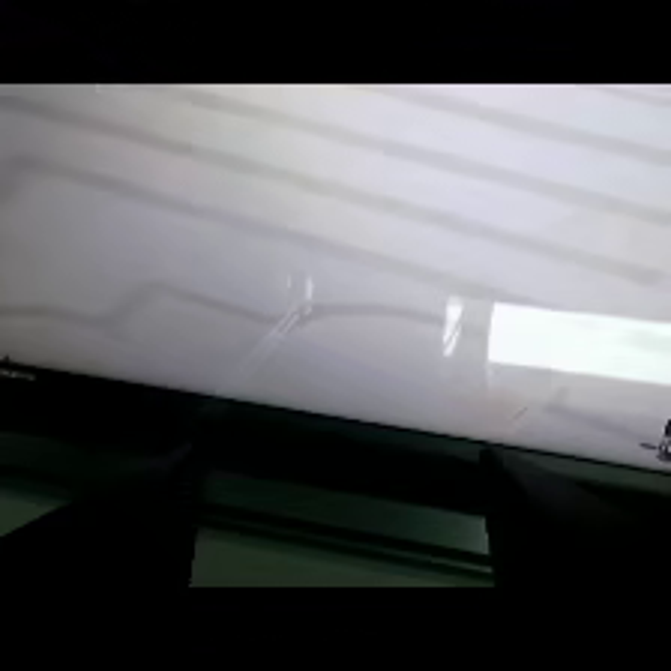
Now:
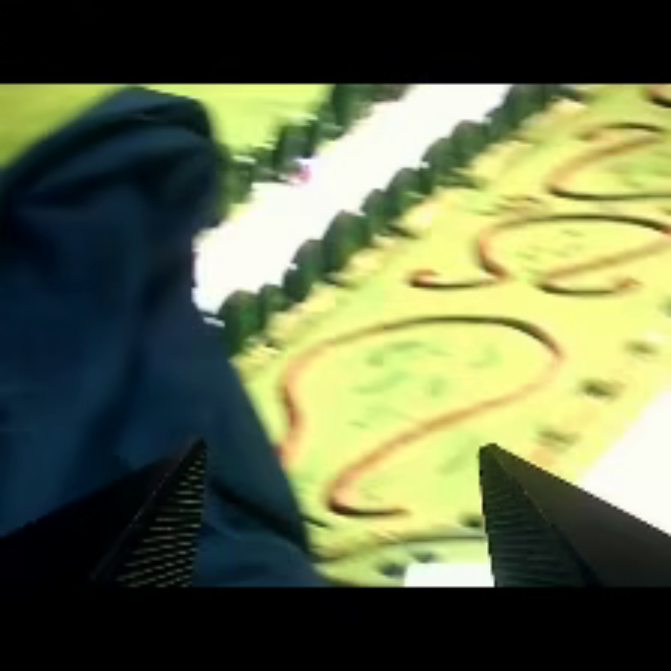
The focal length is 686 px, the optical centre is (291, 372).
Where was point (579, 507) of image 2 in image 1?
on the gripper
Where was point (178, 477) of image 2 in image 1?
on the gripper
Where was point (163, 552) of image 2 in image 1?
on the gripper
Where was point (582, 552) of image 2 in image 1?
on the gripper
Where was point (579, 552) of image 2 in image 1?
on the gripper
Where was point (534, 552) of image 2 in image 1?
on the gripper
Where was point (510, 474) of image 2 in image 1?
on the gripper
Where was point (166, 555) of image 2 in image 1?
on the gripper
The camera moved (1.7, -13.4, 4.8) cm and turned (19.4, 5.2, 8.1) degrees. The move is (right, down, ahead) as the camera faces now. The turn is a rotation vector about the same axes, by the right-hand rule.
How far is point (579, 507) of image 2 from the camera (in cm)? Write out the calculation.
Same point in image 1: it moves with the camera, so can't triangulate
Depth by eye ~ 13.3 cm
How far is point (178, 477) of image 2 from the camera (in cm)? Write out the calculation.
Same point in image 1: it moves with the camera, so can't triangulate
Depth by eye ~ 15.3 cm
